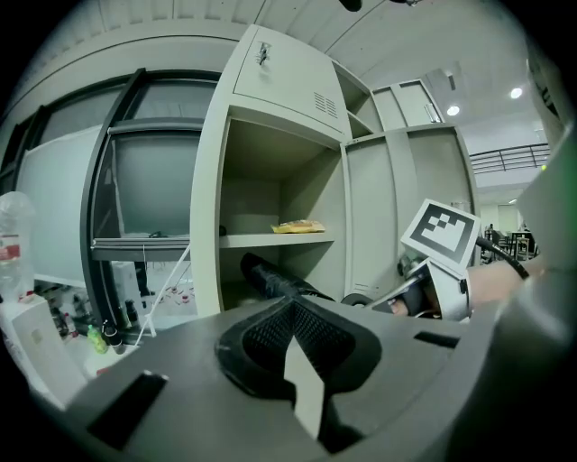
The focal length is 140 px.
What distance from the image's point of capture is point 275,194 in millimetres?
634

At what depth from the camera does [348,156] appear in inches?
10.88

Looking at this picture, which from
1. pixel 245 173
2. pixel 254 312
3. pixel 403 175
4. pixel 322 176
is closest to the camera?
pixel 254 312

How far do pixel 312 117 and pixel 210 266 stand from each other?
0.326m

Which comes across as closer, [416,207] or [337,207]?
[416,207]

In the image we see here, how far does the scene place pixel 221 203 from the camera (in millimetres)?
526

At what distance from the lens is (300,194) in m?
0.474

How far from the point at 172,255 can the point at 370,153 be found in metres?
1.059

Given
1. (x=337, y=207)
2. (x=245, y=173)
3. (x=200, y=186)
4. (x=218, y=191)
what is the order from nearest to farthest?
(x=200, y=186), (x=218, y=191), (x=337, y=207), (x=245, y=173)

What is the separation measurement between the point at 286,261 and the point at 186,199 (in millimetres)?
860

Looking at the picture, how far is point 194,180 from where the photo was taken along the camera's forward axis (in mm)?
143

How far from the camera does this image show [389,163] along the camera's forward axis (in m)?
0.217

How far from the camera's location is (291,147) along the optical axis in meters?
0.336

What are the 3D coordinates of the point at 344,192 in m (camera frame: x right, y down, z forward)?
(0.126, -0.085, 0.296)

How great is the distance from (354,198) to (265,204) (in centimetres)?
43.0

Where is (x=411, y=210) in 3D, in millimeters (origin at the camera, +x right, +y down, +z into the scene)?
(214, -33, 192)

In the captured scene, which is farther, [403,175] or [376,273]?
[376,273]

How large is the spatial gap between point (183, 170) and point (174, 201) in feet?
0.776

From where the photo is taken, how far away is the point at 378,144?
22.8cm

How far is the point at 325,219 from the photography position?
1.187ft

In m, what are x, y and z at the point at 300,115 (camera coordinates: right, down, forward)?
(0.020, -0.223, 0.222)

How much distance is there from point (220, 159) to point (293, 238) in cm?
18.9

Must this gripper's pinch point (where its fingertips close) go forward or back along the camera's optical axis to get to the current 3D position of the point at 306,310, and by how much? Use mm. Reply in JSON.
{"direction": "back", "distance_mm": 23}

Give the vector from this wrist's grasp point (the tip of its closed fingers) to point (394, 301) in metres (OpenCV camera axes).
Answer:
(0.085, 0.011, -0.015)

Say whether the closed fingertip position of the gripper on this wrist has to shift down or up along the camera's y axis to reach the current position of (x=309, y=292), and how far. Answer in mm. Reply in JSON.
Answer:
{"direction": "down", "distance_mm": 27}

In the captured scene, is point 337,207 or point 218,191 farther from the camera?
point 337,207

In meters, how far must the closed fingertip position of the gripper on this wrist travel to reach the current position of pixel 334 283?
0.257
